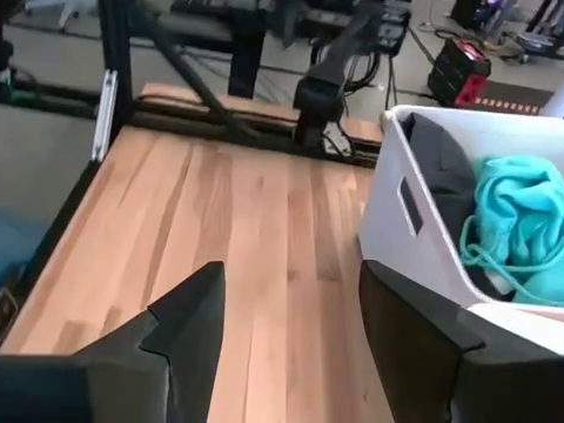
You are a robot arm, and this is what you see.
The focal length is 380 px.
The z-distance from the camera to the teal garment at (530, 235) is 393 mm.
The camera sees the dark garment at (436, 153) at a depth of 493 mm.
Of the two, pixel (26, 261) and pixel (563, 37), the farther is pixel (563, 37).
